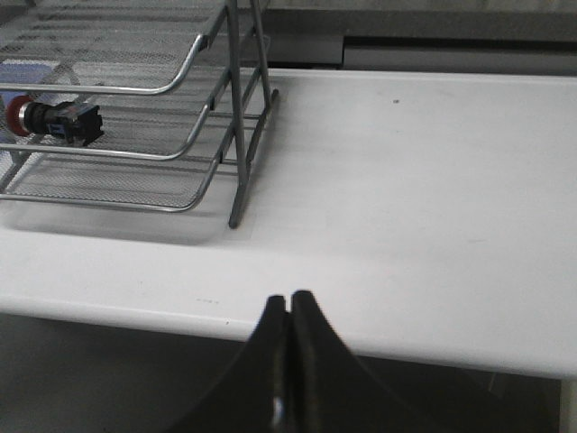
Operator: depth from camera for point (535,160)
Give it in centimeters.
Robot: 53.3cm.
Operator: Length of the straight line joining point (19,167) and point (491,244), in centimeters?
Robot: 52.7cm.
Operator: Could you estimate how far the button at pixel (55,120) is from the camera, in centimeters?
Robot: 39.7cm.
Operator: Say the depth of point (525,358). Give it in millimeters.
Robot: 353mm.
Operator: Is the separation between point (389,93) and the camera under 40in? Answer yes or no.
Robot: Yes.
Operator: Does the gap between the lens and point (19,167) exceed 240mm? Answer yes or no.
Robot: Yes.
